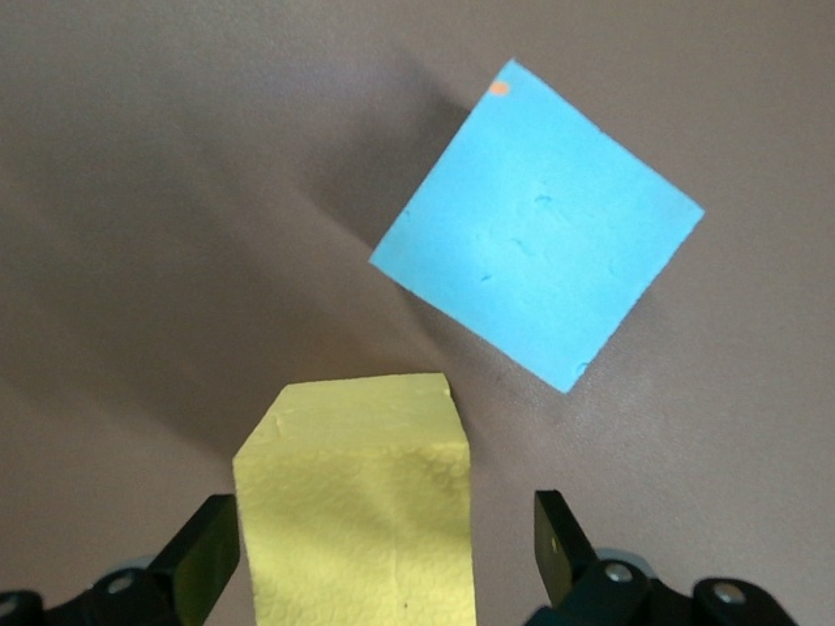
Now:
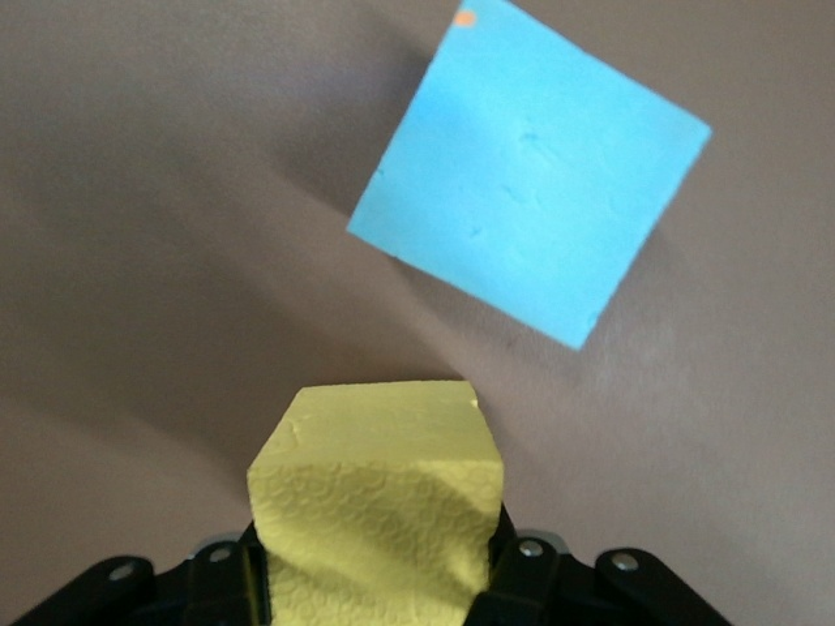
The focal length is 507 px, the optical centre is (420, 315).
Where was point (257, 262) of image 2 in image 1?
[271, 273]
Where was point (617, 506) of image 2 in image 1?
hidden
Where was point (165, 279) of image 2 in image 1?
[181, 279]
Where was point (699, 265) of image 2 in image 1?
[681, 324]
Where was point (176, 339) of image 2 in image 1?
[184, 337]
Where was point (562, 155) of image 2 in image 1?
[571, 219]
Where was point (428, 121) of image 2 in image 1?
[455, 174]
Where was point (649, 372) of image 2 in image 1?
[624, 418]
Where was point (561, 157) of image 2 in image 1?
[570, 220]
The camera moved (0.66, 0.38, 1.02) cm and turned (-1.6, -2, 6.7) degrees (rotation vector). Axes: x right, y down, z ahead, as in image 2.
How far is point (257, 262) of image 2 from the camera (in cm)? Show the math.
Same point in image 1: (271, 273)
Lens distortion: small
Without the rotation = (271, 273) rotated by (1.6, 2, -6.7) degrees = (285, 276)
Shift in x = 285 − 257 = 28 px
Pixels from centre = 285 − 420 = -135 px
Depth = (focal length × move right − pixels from centre × move ahead) / shift = (507 × 0.66 − (-135) × 1.02) / 28 = (334.62 − (-137.7)) / 28 = 472.32 / 28 = 16.9 cm
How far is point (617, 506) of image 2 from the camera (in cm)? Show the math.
Same point in image 1: hidden, so can't triangulate
Estimated depth ≈ 18.9 cm
